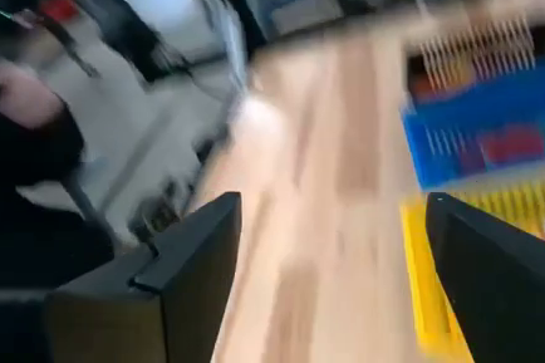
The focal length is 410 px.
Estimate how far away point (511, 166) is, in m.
0.36
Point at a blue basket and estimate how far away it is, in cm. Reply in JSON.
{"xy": [539, 116], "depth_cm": 37.1}
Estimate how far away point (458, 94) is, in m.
0.38
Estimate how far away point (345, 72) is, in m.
0.62
